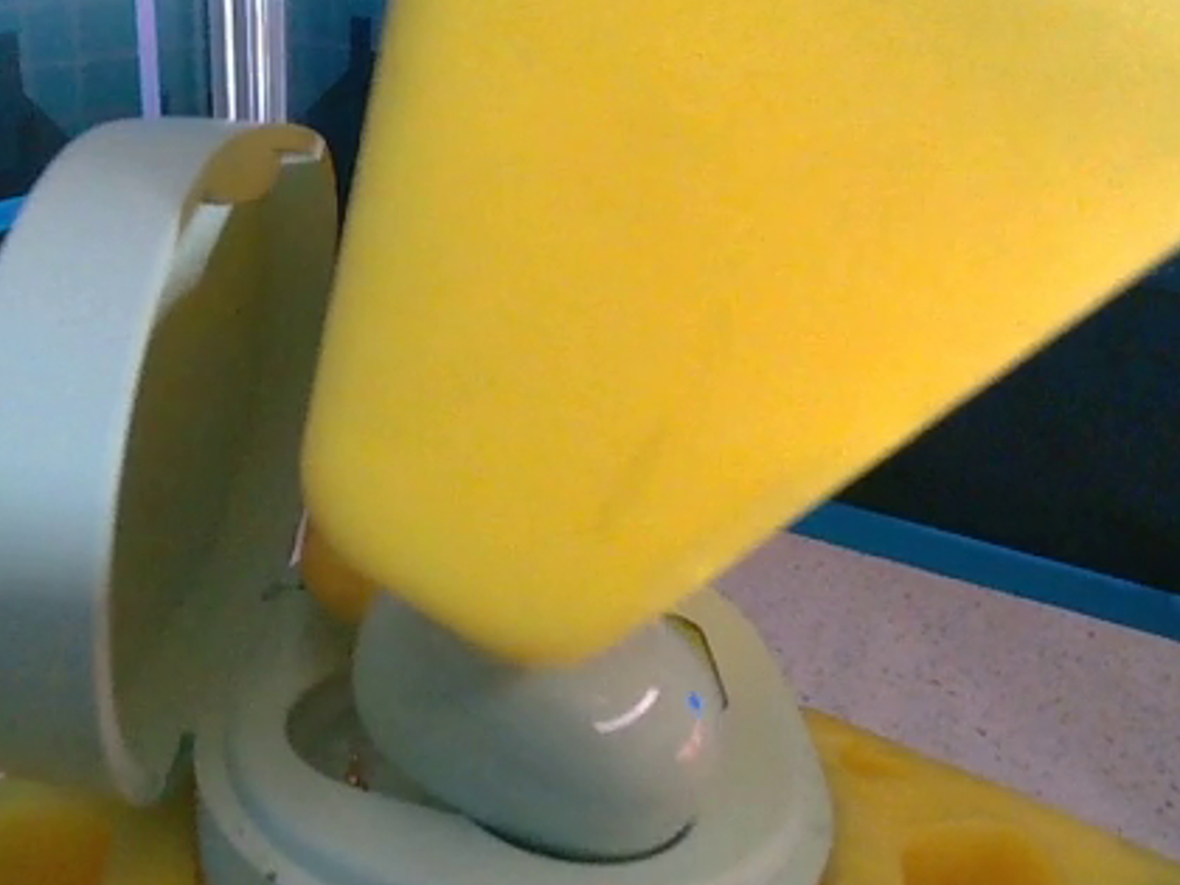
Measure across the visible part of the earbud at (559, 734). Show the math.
True span ≈ 2.1 cm
Endpoints: (361, 716), (713, 748)
Apparent span = √((713 - 361)² + (748 - 716)²) = 353 px
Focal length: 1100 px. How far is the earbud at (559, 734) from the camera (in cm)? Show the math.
Depth = focal length × true span / apparent span = 1100 × 2.1 / 353 = 6.5 cm
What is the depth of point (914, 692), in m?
0.523
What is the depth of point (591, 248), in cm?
4.1
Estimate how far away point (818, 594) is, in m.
0.595
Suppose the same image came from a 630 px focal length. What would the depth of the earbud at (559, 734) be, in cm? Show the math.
Depth = focal length × true span / apparent span = 630 × 2.1 / 353 = 3.7 cm
